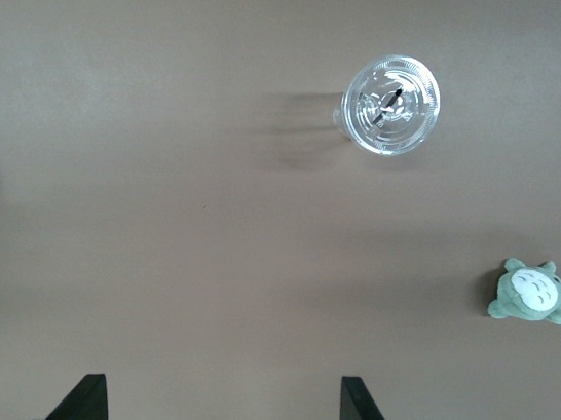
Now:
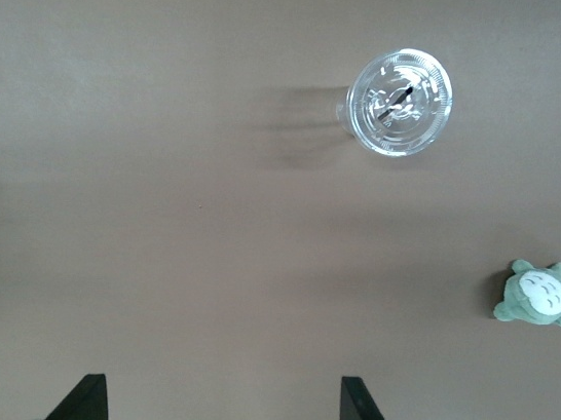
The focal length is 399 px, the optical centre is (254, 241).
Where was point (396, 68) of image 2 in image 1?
[387, 73]
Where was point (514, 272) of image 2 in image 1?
[506, 270]
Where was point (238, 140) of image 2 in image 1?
[241, 143]
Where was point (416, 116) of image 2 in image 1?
[407, 117]
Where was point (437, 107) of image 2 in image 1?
[426, 109]
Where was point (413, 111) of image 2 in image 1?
[404, 113]
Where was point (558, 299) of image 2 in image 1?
[548, 295]
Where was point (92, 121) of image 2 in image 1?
[103, 125]
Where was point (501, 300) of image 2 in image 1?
[495, 298]
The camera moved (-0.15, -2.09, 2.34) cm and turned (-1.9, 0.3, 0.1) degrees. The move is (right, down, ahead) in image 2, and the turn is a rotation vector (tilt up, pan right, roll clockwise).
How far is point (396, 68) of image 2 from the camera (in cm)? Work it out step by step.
In image 1: (387, 73)
Lens distortion: small
Without the rotation = (387, 73) rotated by (1.9, -0.3, -0.1) degrees = (386, 57)
Shift in y = 57 - 68 = -11 px
Pixels from centre = 57 - 241 = -184 px
Depth = (focal length * move down - pixels from centre * move ahead) / shift = (399 * (-2.09) - (-184) * 2.34) / (-11) = (-833.91 - (-430.56)) / (-11) = -403.35 / (-11) = 36.7 cm
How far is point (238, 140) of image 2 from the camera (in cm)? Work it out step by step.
In image 1: (241, 143)
Lens distortion: small
Without the rotation = (241, 143) rotated by (1.9, -0.3, -0.1) degrees = (239, 129)
Shift in y = 129 - 140 = -11 px
Pixels from centre = 129 - 241 = -112 px
Depth = (focal length * move down - pixels from centre * move ahead) / shift = (399 * (-2.09) - (-112) * 2.34) / (-11) = (-833.91 - (-262.08)) / (-11) = -571.83 / (-11) = 52.0 cm
